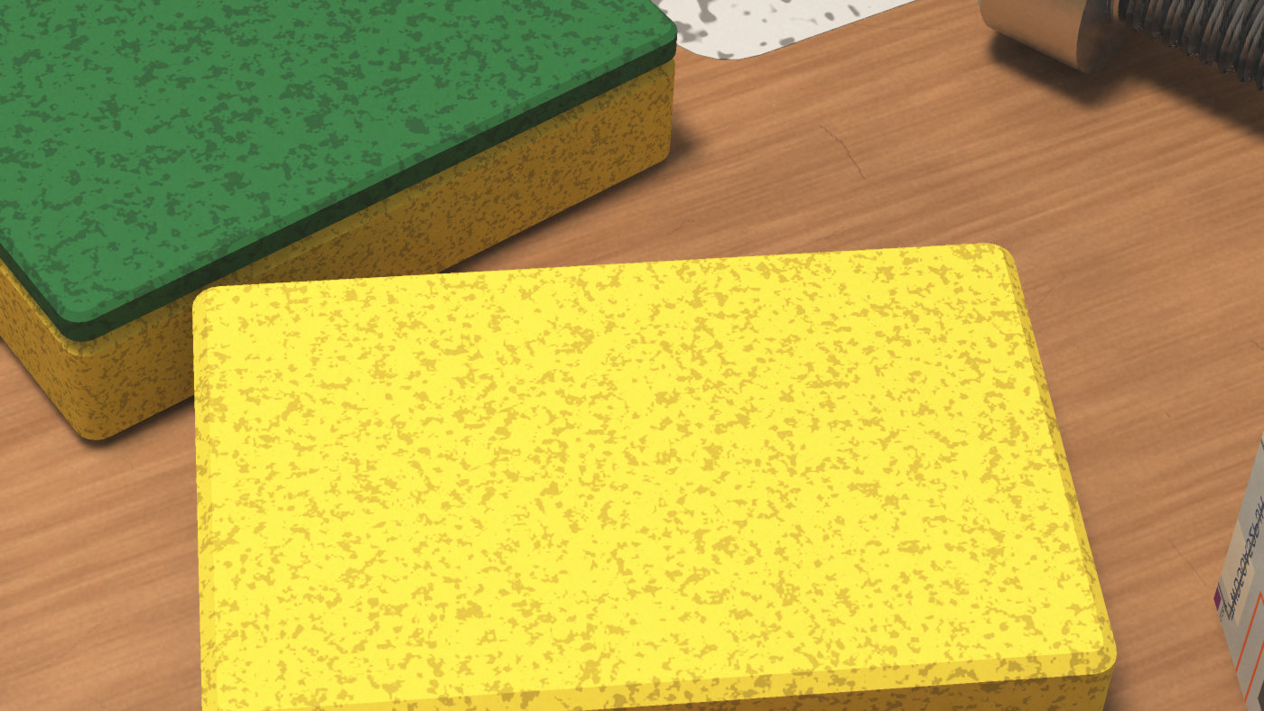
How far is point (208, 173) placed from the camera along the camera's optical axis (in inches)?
17.19

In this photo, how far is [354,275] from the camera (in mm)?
449

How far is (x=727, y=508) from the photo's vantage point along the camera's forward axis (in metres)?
0.40

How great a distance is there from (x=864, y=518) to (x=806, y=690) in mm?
27

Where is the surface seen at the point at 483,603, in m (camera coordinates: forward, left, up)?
(0.385, 0.019, -0.031)

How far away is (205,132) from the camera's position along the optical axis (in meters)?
0.44

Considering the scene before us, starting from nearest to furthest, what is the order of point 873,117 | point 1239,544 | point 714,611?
point 714,611 < point 1239,544 < point 873,117

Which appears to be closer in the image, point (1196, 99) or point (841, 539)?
point (841, 539)

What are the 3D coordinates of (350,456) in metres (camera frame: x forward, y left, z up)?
(0.400, 0.037, -0.013)

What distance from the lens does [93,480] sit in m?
0.43

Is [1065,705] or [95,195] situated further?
[95,195]

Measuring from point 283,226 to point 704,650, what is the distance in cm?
9.4

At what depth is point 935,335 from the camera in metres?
0.42

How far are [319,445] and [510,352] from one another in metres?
0.03

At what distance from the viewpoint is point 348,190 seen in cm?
43.6

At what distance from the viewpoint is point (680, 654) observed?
1.251 ft

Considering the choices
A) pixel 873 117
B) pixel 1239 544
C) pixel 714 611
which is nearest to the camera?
pixel 714 611

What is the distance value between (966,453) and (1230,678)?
5.1 centimetres

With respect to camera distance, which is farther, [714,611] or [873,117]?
[873,117]

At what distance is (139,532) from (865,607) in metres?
0.11

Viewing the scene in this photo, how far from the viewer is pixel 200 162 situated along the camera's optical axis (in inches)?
17.24

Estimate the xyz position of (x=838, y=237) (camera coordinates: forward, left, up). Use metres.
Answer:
(0.472, -0.032, 0.018)

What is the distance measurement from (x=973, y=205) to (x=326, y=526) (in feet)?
0.44
